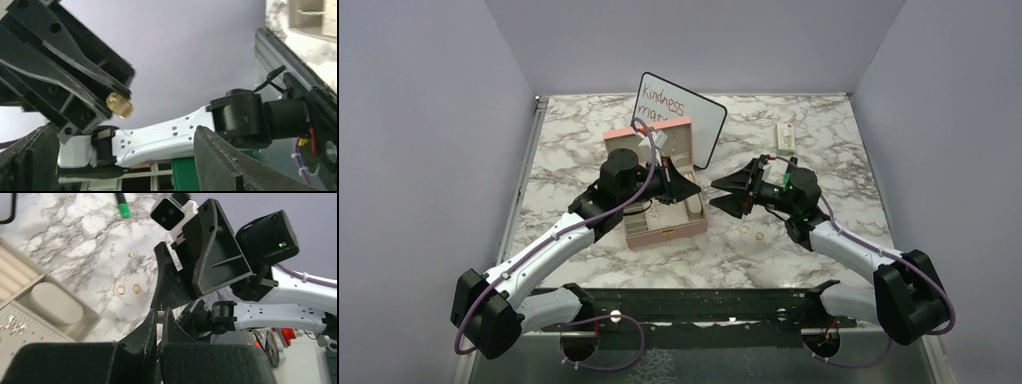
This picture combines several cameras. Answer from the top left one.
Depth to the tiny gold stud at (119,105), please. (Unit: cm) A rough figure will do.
17 cm

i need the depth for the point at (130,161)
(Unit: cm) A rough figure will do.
58 cm

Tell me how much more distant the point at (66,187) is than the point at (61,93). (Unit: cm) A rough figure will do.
271 cm

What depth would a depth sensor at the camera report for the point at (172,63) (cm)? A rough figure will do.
80 cm

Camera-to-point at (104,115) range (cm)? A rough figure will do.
18 cm

